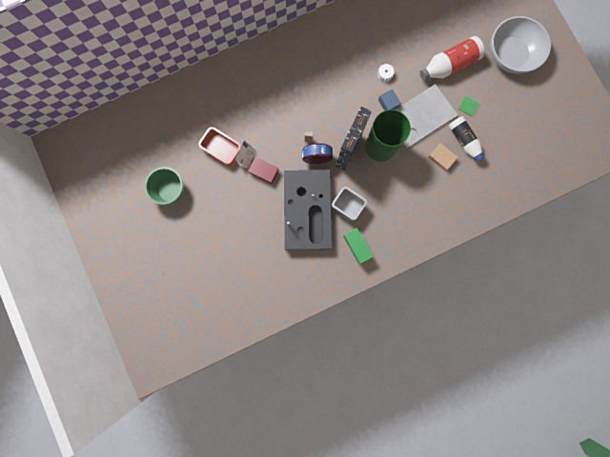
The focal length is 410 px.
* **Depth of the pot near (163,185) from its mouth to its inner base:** 6 centimeters
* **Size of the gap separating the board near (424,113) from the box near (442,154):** 4 centimeters
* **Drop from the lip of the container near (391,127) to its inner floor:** 15 centimeters
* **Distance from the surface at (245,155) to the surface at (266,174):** 8 centimeters
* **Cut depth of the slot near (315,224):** 3 centimeters
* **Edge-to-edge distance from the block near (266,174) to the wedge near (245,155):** 1 centimeter
